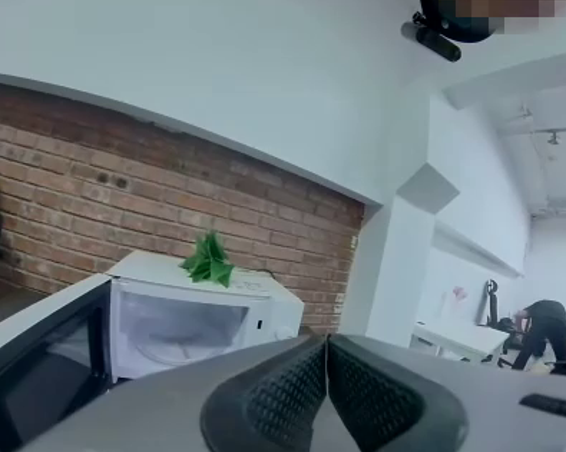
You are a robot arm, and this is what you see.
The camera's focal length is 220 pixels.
<question>Please tell me the depth of the spot at (250, 150) as seen from the camera. I need it in centimetres.</question>
<answer>74.7 cm</answer>
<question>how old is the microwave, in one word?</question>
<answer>unknown</answer>
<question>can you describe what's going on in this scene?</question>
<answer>a dark two-fingered gripper is at the bottom of the view, near a white microwave with its door open and a green leafy-looking thing on top. behind it is a brick wall with white wall above, and off to the right someone in dark clothes is bending over in a bright white room.</answer>
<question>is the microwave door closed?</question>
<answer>no, it's open</answer>
<question>The small green leafy sprig at (208, 258) is how far from the camera? I need it in centimetres.</question>
<answer>50.9 cm</answer>
<question>Distance of the spot at (400, 249) from the lens? I need it in centimetres.</question>
<answer>95.0 cm</answer>
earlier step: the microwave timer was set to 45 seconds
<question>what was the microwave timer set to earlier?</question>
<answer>it was set to 45 seconds.</answer>
<question>How much larger is the depth of the spot at (509, 238) than that of the spot at (318, 159)? I need it in centimetres.</question>
<answer>123.9 cm</answer>
